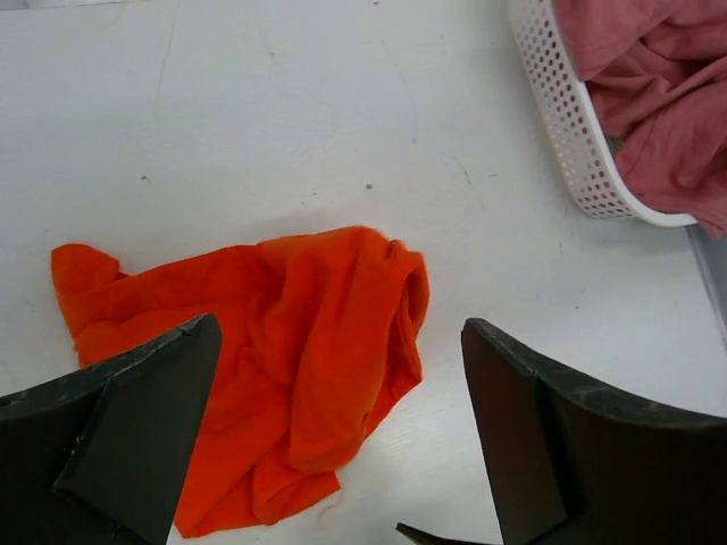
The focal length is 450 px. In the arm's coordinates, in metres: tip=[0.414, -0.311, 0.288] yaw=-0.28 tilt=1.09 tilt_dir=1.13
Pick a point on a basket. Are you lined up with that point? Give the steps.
Basket: pixel (596, 186)
Going straight down, the gripper lands at: (271, 345)
Gap right in the picture ≈ 0.321 m
Gap up in the picture ≈ 0.162 m
Picture right, in the arm's axes = (cos(yaw), sin(yaw)) = (cos(-0.28), sin(-0.28)) = (0.961, -0.276)
Picture up, in the arm's axes = (-sin(yaw), cos(yaw)) = (0.276, 0.961)
Move = gap right * picture right + gap up * picture up = 0.321 * (0.961, -0.276) + 0.162 * (0.276, 0.961) = (0.353, 0.067) m
Target = tip + move = (0.414, -0.311) + (0.353, 0.067) = (0.767, -0.244) m
Distance to move = sqrt(0.353^2 + 0.067^2) = 0.359 m
Lined up (within 0.02 m)? 0.359 >= 0.02, so no
